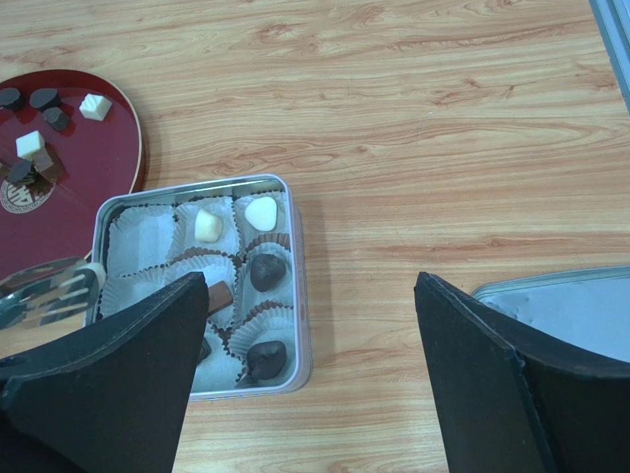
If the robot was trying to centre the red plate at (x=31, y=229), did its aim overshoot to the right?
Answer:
yes
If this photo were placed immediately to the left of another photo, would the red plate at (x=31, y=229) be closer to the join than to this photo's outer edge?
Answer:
no
